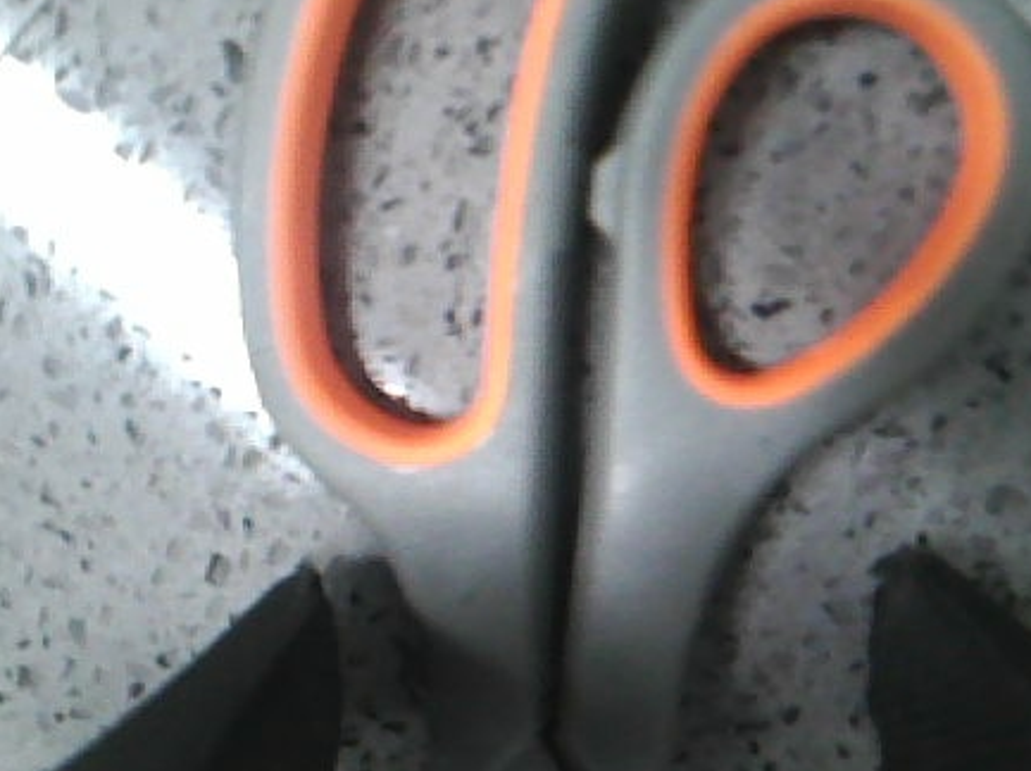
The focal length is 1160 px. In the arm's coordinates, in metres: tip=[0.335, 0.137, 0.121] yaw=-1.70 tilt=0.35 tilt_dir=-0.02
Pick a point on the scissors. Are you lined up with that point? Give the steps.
Scissors: pixel (560, 531)
Spot straight below the gripper: (620, 647)
Error right in the picture: about -0.006 m
Error up in the picture: about 0.011 m
Picture right, in the arm's axes = (cos(yaw), sin(yaw)) = (cos(-1.70), sin(-1.70)) = (-0.129, -0.992)
Picture up, in the arm's axes = (-sin(yaw), cos(yaw)) = (0.992, -0.129)
Move = error right * picture right + error up * picture up = -0.006 * (-0.129, -0.992) + 0.011 * (0.992, -0.129) = (0.012, 0.005) m
New position = tip + move = (0.335, 0.137) + (0.012, 0.005) = (0.347, 0.142) m
Length of the move = sqrt(0.012^2 + 0.005^2) = 0.013 m
Lined up (within 0.02 m)? 0.013 < 0.02, so yes
